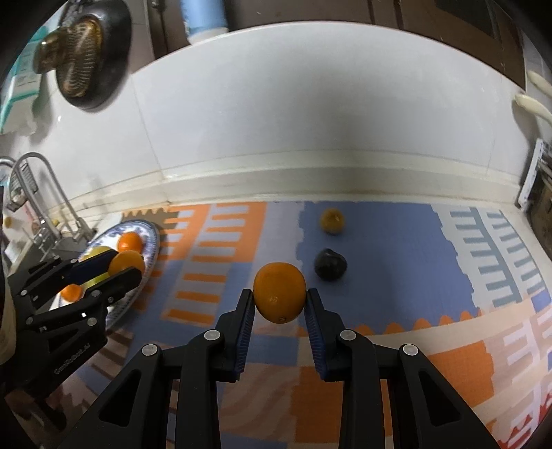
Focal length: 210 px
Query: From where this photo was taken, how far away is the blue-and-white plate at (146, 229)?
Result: 27.5 cm
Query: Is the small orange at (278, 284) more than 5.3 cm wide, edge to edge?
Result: nope
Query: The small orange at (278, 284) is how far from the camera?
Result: 10.7 cm
